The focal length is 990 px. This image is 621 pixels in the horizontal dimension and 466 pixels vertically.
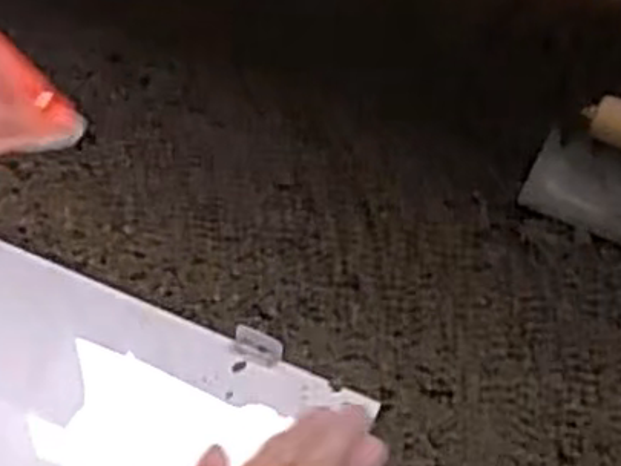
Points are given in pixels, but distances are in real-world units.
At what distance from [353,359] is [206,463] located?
0.12 m

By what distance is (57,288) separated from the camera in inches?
24.64

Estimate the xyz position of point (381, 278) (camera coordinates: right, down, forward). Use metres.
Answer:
(0.046, 0.029, 0.645)

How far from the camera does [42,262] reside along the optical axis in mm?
639

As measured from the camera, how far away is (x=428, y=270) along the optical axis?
648 mm

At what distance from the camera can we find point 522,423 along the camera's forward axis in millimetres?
579

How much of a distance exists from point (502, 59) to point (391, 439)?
16.67 inches

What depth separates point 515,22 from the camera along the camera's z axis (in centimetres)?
84.8

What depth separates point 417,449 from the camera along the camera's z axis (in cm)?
56.7

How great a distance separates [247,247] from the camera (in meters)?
0.65

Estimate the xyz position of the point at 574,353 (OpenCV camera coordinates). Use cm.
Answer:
(16.4, 7.5, 60.8)

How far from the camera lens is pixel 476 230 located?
669mm

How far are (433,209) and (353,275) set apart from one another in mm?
80

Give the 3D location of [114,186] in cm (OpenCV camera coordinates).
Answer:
(-13.3, -3.2, 68.0)

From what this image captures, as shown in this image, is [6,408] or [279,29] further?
[279,29]

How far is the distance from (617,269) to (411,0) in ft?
1.16

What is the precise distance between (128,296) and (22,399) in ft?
0.29

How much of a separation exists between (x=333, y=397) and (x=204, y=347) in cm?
8.4

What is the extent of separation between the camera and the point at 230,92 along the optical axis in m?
0.75
